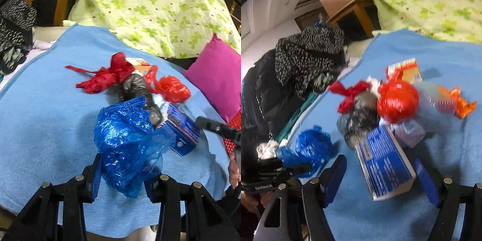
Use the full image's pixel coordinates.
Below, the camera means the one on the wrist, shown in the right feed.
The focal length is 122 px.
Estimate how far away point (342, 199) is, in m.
0.16
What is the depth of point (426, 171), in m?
0.09
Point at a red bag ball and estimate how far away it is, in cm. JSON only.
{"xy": [397, 101], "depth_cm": 13.3}
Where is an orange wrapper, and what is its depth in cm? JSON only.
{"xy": [460, 101], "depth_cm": 15.1}
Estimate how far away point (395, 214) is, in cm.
11.8
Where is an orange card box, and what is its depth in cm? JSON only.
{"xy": [405, 68], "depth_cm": 25.5}
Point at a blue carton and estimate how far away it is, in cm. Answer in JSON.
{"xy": [386, 162], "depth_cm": 13.7}
